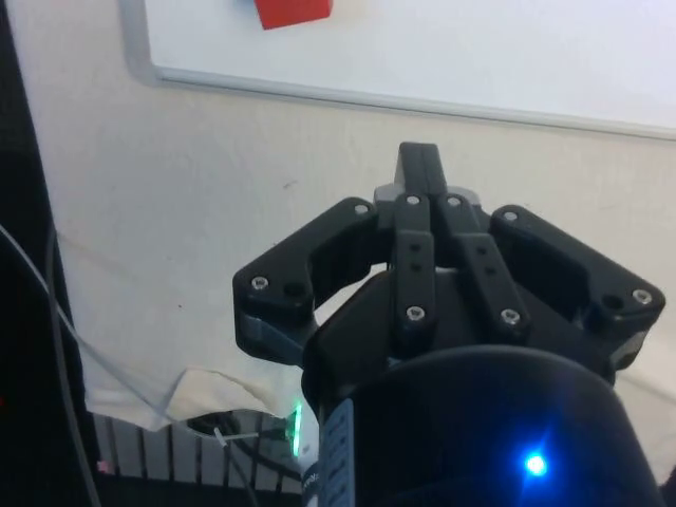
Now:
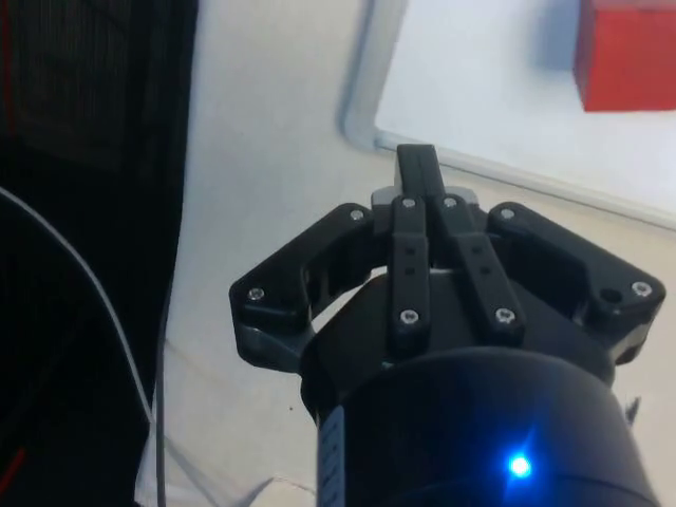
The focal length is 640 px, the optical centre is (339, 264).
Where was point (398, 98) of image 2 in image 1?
[162, 40]
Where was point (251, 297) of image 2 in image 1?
moved
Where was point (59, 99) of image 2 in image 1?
out of view
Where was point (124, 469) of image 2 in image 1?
hidden
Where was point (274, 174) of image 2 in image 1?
[95, 115]
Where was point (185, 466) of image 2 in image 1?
[113, 371]
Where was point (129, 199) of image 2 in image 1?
hidden
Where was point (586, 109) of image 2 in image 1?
[261, 26]
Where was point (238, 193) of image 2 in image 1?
[74, 135]
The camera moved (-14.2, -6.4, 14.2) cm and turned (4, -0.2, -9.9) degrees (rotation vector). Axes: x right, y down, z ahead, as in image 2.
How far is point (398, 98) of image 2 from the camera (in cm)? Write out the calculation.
Same point in image 1: (162, 40)
Lens distortion: small
With the camera's turn undone = (162, 40) rotated by (-4, 0.2, 9.9) degrees = (205, 63)
Disparity in x = 205 - 398 = -193 px
Pixels from centre = 205 - 339 = -134 px
Depth = (focal length × move right - pixels from centre × move ahead) / disparity = (640 × (-14.2) - (-134) × 14.2) / (-193) = (-9088 - (-1902.8)) / (-193) = -7185.2 / (-193) = 37.2 cm
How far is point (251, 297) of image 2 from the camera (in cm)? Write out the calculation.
Same point in image 1: it moved, so can't triangulate
Estimated depth ≈ 16.0 cm
